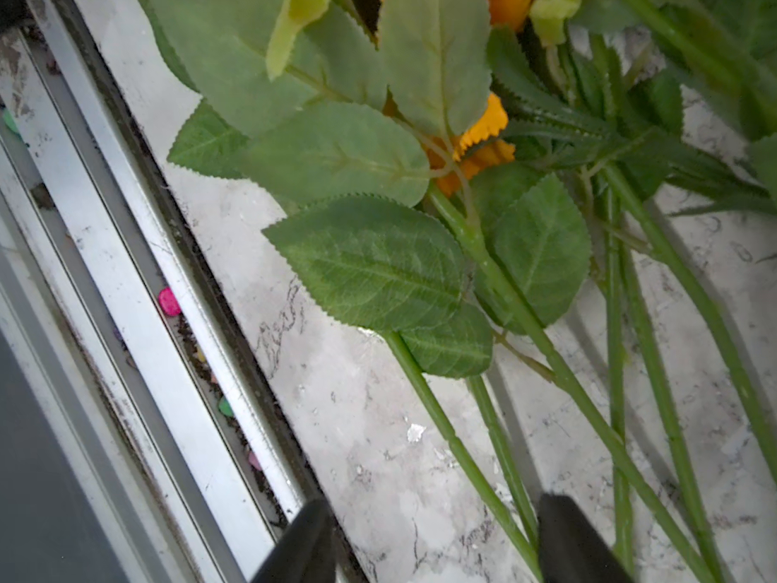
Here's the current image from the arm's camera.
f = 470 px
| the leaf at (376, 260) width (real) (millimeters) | 38 |
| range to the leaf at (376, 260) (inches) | 5.7 |
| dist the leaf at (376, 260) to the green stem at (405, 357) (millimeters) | 36 |
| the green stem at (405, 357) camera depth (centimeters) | 16.2 |
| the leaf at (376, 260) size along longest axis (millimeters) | 54 |
